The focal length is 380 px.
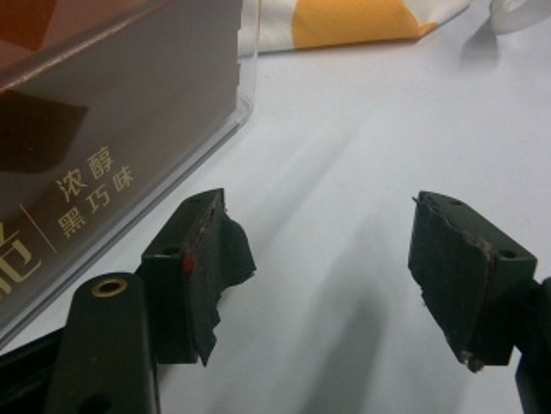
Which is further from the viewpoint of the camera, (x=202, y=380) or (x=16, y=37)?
(x=202, y=380)

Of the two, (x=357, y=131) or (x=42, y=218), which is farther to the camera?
(x=357, y=131)

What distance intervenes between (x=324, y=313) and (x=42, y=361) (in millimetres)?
78

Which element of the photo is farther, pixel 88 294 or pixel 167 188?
pixel 167 188

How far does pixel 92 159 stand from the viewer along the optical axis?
0.10 m

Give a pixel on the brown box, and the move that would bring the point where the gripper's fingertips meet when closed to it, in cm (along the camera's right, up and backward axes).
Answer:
(50, 130), offset (-6.2, 1.9, 2.9)

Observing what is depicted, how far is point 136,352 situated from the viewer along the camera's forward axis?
0.05 metres

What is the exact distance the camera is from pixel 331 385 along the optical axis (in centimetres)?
10.6

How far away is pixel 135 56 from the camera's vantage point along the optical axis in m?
0.09

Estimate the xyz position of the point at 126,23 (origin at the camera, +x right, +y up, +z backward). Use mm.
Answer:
(-34, 43, -87)

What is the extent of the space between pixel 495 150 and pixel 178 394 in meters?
0.16

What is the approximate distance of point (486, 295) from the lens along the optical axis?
0.07 meters

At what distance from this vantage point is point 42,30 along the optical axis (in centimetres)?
7.6

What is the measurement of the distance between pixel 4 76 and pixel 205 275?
0.05 meters

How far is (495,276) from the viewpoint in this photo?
0.07 metres

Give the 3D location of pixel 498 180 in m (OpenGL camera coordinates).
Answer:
(0.097, 0.012, -0.159)

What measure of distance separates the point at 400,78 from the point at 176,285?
170 millimetres

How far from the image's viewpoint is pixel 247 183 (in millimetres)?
144
